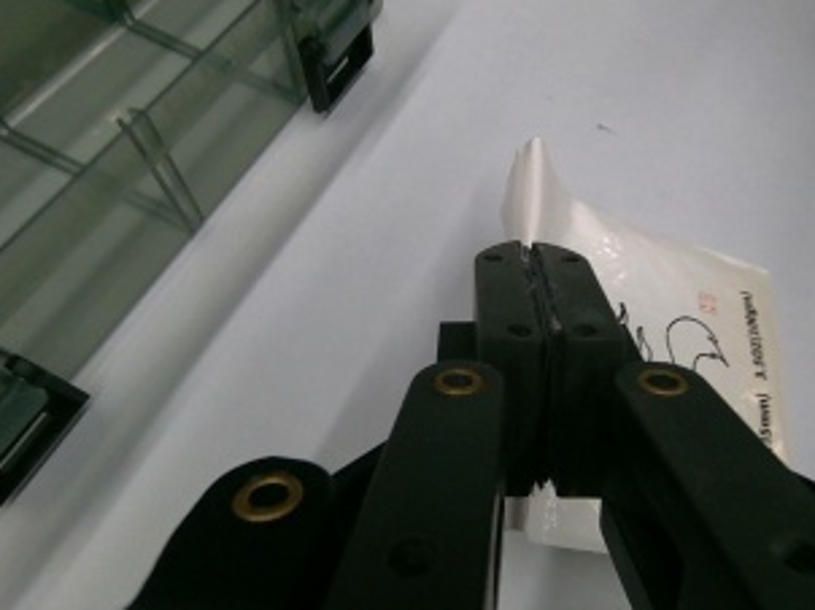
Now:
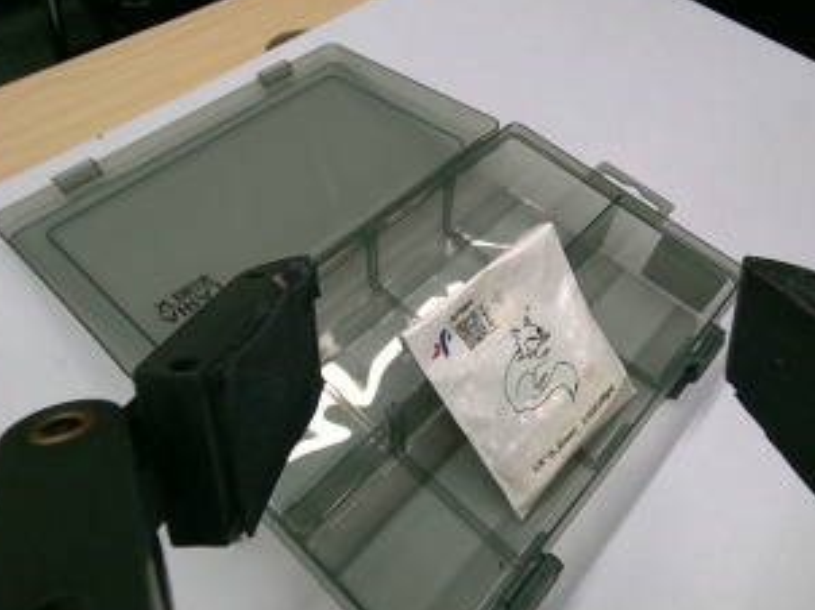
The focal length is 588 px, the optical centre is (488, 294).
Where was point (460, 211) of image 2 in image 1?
out of view
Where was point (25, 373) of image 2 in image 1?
out of view
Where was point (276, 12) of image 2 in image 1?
out of view
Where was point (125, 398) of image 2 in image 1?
out of view
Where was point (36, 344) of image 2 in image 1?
out of view
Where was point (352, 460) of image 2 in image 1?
out of view
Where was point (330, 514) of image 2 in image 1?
out of view
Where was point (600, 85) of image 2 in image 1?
out of view
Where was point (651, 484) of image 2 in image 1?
[296, 237]
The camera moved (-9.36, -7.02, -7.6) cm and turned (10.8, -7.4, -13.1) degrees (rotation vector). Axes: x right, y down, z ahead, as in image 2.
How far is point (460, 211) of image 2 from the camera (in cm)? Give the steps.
In image 1: out of view, so can't triangulate
Estimated depth ≈ 29.4 cm
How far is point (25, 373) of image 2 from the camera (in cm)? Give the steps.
In image 1: out of view, so can't triangulate
Estimated depth ≈ 22.9 cm
